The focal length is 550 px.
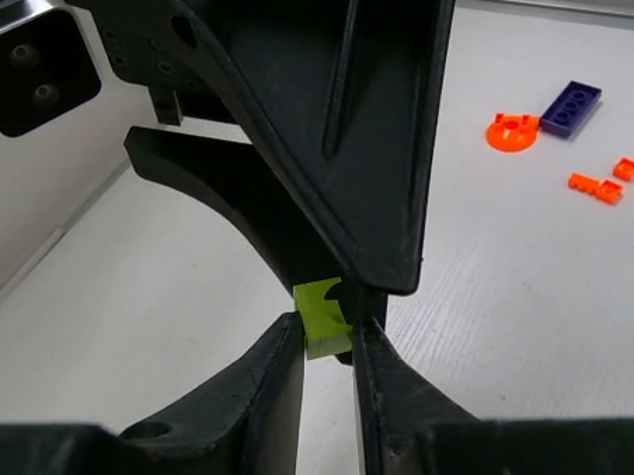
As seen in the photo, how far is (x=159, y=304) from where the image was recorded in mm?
490

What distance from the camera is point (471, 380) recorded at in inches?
15.06

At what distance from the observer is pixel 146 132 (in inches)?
8.02

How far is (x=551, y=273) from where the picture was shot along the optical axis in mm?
418

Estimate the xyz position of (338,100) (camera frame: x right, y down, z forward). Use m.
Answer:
(0.005, -0.032, 0.128)

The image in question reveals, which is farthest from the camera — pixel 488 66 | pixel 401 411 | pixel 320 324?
pixel 488 66

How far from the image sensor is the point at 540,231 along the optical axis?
17.49 inches

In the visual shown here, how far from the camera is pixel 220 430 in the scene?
7.2 centimetres

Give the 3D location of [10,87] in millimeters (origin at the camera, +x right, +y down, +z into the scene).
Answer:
(-105, -51, 195)

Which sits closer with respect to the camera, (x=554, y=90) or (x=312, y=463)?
(x=312, y=463)

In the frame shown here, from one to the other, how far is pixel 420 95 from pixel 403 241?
37 mm

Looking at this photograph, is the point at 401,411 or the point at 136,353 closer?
the point at 401,411

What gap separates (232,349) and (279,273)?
289 mm

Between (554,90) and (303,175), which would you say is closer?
(303,175)

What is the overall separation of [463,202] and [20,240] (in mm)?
436

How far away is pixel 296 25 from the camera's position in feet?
0.461

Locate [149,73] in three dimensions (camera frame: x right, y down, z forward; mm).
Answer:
(-56, -55, 189)

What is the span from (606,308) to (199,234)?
0.358 metres

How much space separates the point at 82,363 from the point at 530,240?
39.1cm

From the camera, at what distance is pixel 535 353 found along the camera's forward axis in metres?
0.383

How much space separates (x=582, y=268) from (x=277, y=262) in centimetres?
32.7

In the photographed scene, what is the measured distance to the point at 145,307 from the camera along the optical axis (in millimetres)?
493

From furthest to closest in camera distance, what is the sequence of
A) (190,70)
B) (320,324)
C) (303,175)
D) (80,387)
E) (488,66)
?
(488,66) → (80,387) → (190,70) → (320,324) → (303,175)
